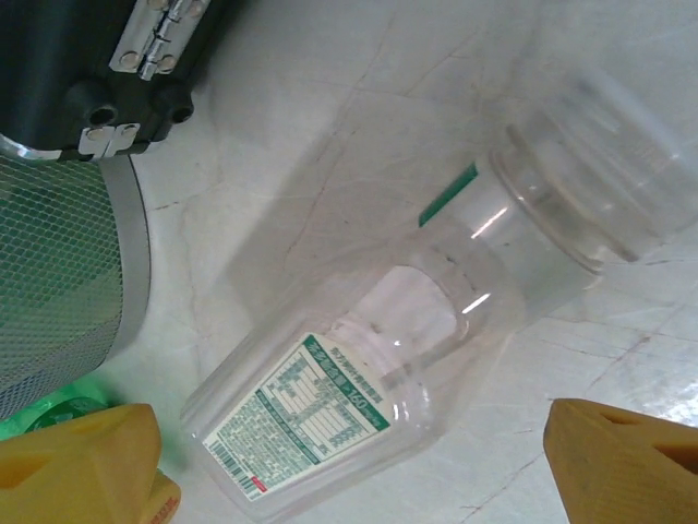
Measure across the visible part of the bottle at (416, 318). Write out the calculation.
Physical size ≈ 17.0 cm
Opposite edges: (220, 486), (653, 118)
Apparent size = √((653 − 220)² + (486 − 118)²) = 568 px
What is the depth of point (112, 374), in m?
0.281
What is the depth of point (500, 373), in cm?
14.9
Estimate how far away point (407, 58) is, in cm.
13.1
